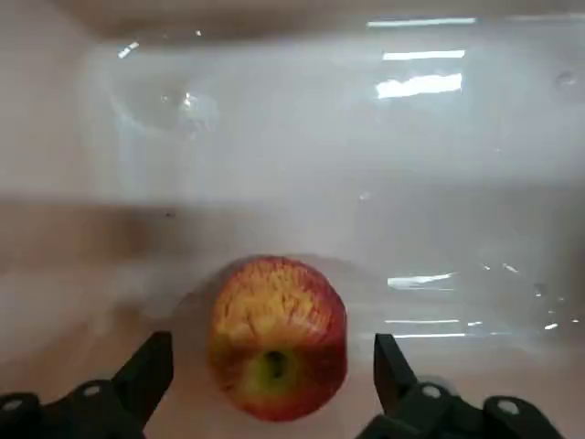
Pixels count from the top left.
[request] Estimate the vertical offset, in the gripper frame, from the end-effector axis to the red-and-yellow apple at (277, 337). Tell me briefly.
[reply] Just 7mm up.
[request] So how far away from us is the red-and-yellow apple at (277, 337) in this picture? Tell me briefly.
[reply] 142mm from the camera.
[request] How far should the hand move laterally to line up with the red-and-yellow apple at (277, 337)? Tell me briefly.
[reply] Should be 2mm to the right.
